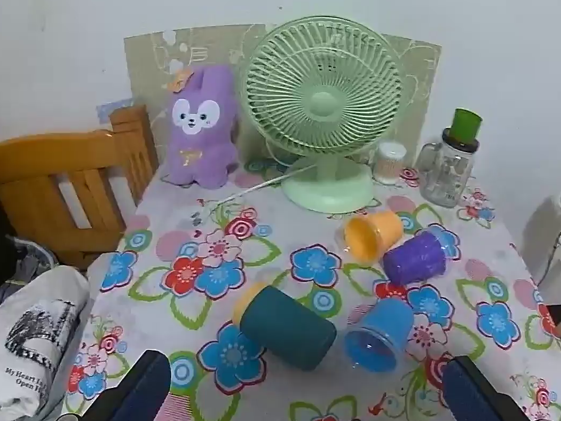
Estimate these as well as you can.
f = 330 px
[request] If a pan meant to centre the purple cup at pixel (421,258) went the right way but far too far, which edge of the view would the purple cup at pixel (421,258) drift toward, right or left?
[reply] Left
[request] To drag the green desk fan away from the purple cup at pixel (421,258), should I pull it rightward in the picture?
[reply] No
[request] After exchanging the two side halves of this picture, would the right half contain the orange cup at pixel (368,236)?
[reply] No
[request] Would cropping away the left half of this picture keep the orange cup at pixel (368,236) in view?
[reply] Yes
[request] When the wrist drifts left in the image from above the green desk fan, is it going toward or away from the purple plush rabbit?
[reply] Toward
[request] Pulled directly away from the camera, would the green desk fan lead the way ahead of the purple plush rabbit?
[reply] No
